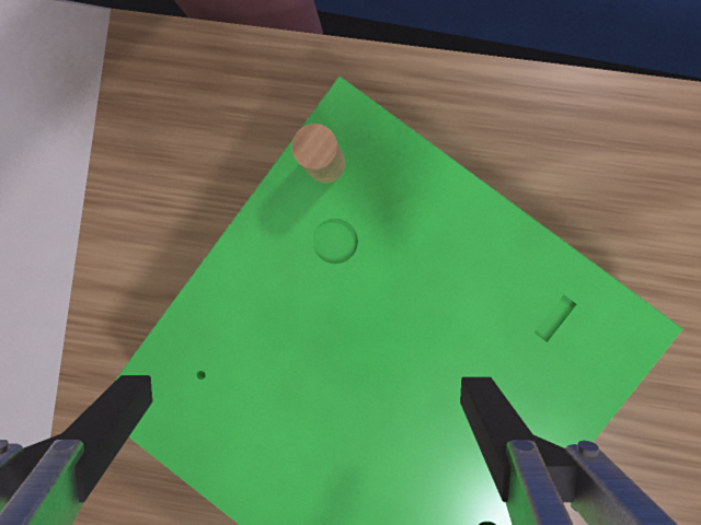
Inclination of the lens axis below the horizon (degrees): 86
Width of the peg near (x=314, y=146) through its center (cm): 2
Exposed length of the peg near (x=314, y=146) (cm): 4
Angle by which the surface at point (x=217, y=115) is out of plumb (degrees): 90
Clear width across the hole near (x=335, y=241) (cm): 2
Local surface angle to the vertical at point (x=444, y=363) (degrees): 90
